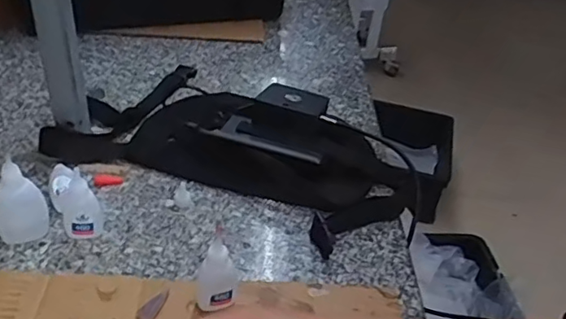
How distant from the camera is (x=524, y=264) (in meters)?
1.581

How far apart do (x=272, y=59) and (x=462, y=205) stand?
93.2 centimetres

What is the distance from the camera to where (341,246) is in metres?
0.562

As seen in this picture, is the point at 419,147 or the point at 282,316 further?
the point at 419,147

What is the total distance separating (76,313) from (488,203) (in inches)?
52.52

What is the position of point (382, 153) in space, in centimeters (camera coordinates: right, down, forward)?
(29.8, -1.8, 171.9)

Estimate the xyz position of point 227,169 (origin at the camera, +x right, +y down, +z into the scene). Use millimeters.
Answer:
(-59, 11, 613)

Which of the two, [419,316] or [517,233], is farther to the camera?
[517,233]

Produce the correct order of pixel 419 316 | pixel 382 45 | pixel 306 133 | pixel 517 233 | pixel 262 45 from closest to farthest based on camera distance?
pixel 419 316, pixel 306 133, pixel 262 45, pixel 517 233, pixel 382 45

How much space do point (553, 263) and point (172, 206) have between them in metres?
1.303

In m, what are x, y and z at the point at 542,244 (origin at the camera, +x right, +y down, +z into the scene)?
(0.718, 0.235, 1.587)

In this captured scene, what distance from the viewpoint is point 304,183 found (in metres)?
0.599

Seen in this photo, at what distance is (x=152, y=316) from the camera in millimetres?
475

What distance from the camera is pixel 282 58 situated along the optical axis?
0.860 m

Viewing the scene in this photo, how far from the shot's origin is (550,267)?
154.9 cm

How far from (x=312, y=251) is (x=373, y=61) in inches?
60.46

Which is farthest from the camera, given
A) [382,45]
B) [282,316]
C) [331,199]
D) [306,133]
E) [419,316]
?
[382,45]

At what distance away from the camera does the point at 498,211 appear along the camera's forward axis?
62.67 inches

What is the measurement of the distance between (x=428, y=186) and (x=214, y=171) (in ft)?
3.367

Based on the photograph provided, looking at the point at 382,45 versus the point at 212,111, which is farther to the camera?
the point at 382,45

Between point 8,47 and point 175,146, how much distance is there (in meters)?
0.349

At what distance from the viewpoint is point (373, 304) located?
19.82 inches

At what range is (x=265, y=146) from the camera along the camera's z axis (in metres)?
0.628
